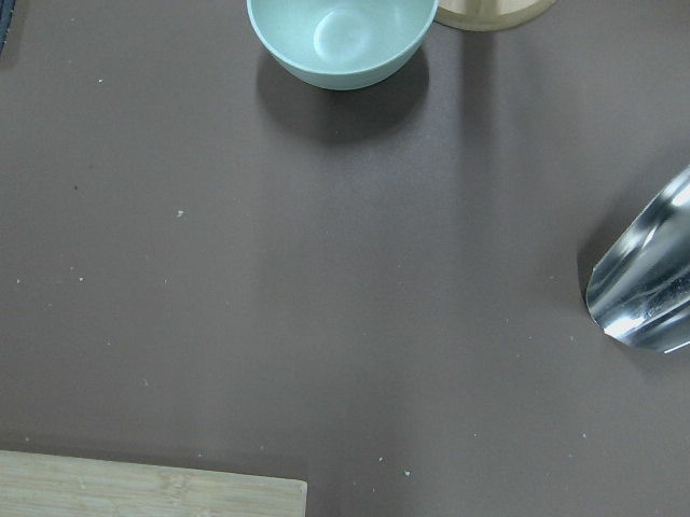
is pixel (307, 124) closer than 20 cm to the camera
no
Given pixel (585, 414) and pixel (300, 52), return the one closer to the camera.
pixel (585, 414)
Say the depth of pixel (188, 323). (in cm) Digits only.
36.4
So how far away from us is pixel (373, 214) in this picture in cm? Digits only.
37.0
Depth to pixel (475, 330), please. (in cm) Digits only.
34.7
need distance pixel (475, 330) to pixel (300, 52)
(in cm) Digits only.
24.7
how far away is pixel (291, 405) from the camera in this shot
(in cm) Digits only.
34.6
